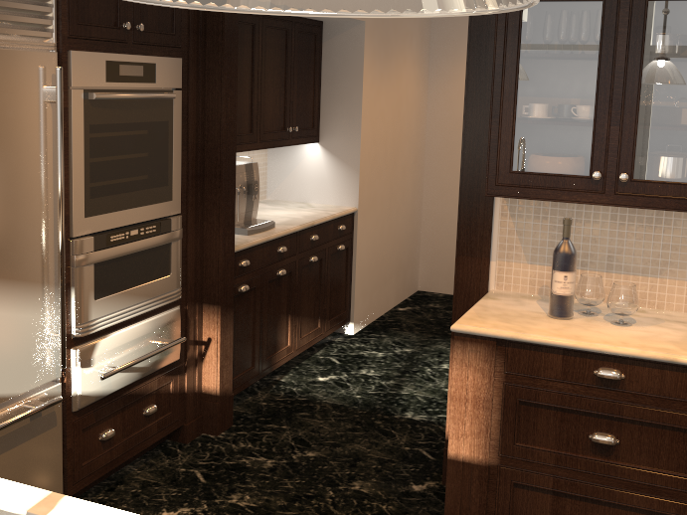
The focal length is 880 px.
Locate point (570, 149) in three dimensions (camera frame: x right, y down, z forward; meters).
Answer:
(0.83, -0.40, 3.24)

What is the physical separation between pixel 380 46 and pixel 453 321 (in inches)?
114

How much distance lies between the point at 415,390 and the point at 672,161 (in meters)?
2.44

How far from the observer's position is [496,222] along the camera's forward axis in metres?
3.69

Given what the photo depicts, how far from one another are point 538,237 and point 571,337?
67cm

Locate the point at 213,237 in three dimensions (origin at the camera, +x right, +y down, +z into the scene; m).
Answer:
(-0.63, -0.10, 4.21)

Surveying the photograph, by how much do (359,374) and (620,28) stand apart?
114 inches

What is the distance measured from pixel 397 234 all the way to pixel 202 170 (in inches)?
118

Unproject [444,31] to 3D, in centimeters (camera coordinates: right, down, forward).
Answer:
(83, -186, 716)

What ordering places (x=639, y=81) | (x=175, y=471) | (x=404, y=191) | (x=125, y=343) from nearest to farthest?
1. (x=639, y=81)
2. (x=125, y=343)
3. (x=175, y=471)
4. (x=404, y=191)

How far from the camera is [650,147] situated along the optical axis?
123 inches

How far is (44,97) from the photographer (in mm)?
3086

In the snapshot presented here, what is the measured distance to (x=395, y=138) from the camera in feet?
21.8

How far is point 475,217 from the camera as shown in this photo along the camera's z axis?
12.2ft

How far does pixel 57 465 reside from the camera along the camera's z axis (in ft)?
11.2

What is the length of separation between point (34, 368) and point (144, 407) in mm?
813

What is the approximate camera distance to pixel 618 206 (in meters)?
3.21

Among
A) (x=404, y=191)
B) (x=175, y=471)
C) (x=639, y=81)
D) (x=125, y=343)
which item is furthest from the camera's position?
(x=404, y=191)

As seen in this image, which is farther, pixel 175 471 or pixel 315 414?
pixel 315 414

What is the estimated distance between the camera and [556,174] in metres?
3.27

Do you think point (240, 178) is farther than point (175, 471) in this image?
Yes

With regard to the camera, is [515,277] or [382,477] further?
[382,477]

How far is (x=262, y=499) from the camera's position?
3.76m
